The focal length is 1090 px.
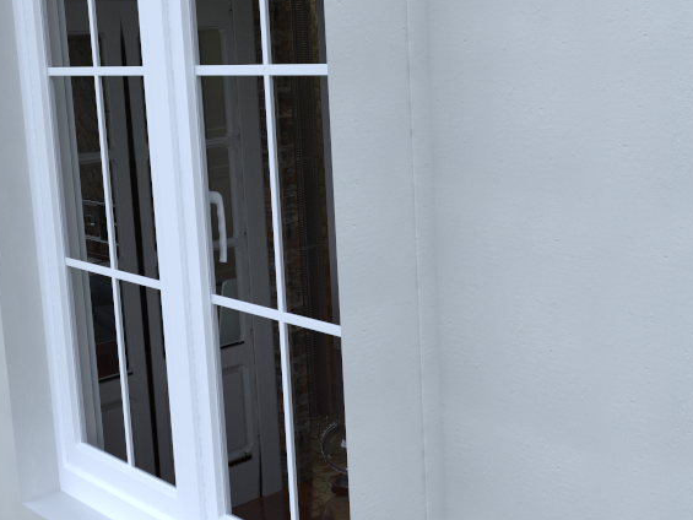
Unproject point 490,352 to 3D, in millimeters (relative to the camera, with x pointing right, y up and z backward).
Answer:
(279, -180, -2115)

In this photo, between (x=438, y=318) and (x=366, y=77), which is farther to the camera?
(x=438, y=318)

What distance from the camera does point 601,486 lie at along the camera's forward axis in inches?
77.4

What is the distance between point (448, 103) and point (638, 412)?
68 centimetres

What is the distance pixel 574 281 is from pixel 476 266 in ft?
0.76

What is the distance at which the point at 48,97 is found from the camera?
3.08 m

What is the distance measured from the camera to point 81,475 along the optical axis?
10.7 ft

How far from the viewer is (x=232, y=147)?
179 inches

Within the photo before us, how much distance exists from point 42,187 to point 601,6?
1.91 meters

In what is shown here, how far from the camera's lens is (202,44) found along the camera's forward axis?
4.41 meters

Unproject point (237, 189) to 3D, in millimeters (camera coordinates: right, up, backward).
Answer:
(-461, 299, -4600)

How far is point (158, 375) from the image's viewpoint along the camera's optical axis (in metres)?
4.46

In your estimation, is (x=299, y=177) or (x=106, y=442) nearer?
(x=106, y=442)

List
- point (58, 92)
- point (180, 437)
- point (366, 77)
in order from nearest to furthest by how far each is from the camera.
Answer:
point (366, 77) → point (180, 437) → point (58, 92)

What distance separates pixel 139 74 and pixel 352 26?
0.92 meters

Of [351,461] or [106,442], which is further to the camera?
[106,442]

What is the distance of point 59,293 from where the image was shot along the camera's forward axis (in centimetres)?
319

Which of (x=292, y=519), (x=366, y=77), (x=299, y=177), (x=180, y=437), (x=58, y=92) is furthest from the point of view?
(x=299, y=177)

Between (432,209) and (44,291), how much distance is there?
4.99 ft

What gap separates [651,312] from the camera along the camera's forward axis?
1819 millimetres

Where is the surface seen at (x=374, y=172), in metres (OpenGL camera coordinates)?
(0.05, 0.17, -2.04)

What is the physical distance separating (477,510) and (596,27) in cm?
100

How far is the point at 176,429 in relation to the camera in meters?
2.83
